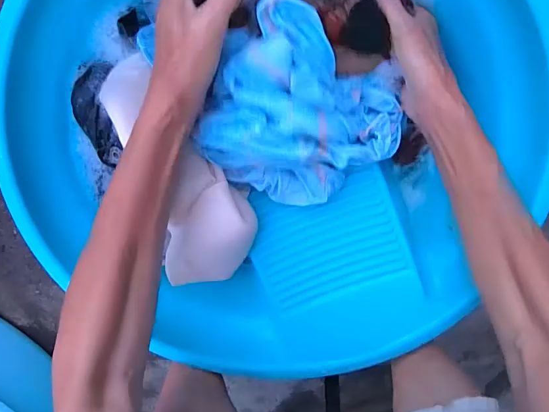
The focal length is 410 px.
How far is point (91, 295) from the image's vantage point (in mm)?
245

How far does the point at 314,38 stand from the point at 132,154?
0.154m

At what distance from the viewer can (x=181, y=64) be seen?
258 millimetres

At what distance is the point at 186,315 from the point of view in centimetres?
41.8

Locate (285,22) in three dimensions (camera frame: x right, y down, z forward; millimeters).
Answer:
(7, -130, 266)

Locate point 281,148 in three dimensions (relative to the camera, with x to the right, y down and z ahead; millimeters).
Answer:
(5, -43, 302)

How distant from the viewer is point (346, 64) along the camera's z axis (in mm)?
296

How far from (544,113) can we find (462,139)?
0.260 ft

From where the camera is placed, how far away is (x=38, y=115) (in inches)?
12.07

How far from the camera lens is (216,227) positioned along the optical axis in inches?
13.27

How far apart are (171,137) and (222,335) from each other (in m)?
0.233

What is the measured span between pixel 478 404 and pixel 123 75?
16.27 inches

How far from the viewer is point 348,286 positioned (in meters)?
0.389

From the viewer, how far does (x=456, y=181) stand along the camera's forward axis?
300mm

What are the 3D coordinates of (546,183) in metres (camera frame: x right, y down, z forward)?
(0.234, -0.015, 0.292)

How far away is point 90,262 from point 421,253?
31.7 centimetres

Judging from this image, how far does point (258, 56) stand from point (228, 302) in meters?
0.253

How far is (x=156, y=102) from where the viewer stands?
26.5 centimetres
